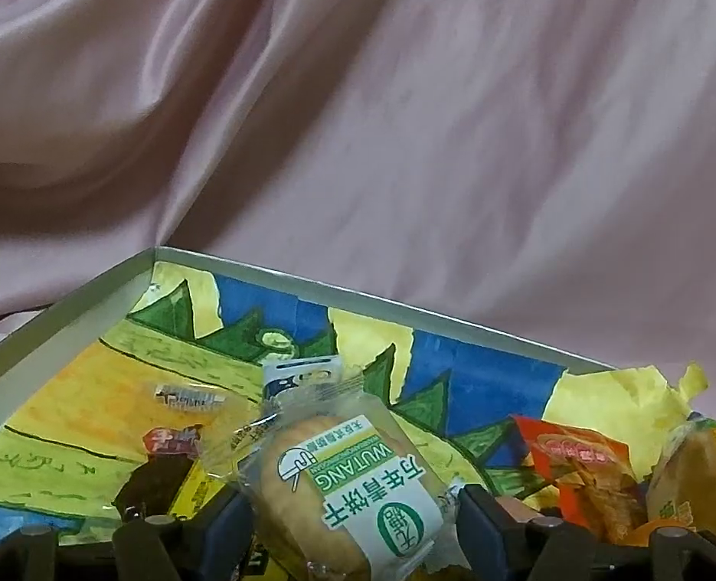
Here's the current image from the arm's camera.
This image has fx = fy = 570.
the green-and-white label at 348,499 distance to camera - 13 cm
the red-orange snack packet at 580,461 distance to camera - 26 cm
point 299,530 distance to camera - 13 cm
point 125,384 distance to camera - 26 cm
